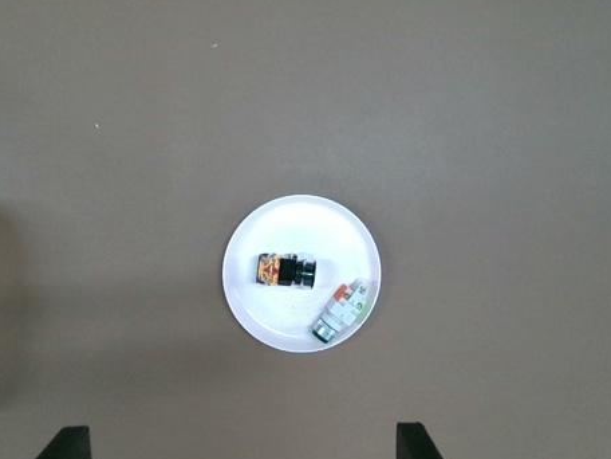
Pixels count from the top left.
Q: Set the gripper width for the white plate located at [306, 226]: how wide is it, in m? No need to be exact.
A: Somewhere near 0.18 m.
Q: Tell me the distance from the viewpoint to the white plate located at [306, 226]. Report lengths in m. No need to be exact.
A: The depth is 0.62 m.
